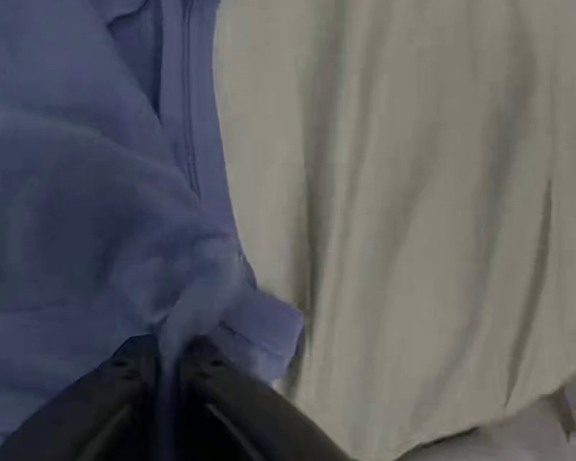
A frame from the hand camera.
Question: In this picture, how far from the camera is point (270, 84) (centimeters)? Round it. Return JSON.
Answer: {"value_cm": 19}

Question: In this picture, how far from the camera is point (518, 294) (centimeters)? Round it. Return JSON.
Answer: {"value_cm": 18}

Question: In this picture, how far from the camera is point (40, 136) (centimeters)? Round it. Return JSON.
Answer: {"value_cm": 15}

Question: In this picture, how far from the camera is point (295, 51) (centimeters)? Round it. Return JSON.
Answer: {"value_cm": 19}

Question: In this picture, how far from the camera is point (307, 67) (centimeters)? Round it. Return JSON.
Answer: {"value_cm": 19}

